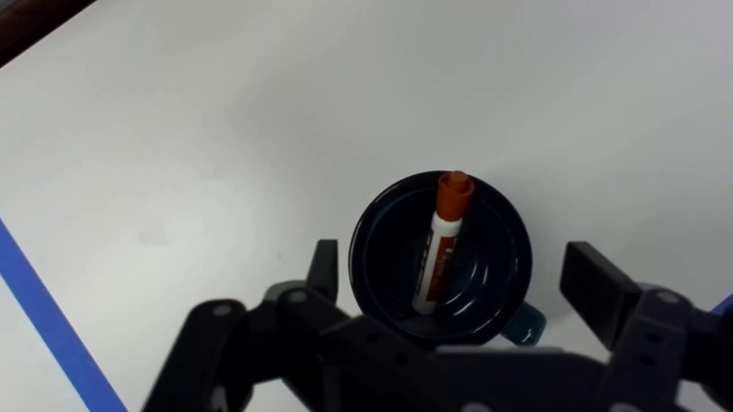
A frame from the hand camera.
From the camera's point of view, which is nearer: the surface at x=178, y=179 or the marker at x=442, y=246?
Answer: The marker at x=442, y=246 is closest.
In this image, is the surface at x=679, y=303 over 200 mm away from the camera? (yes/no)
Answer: No
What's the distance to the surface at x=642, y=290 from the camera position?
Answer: Depth: 12.5 cm.
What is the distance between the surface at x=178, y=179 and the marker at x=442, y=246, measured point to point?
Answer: Roughly 21.7 cm.
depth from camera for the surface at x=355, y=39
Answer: Close to 34.3 cm.
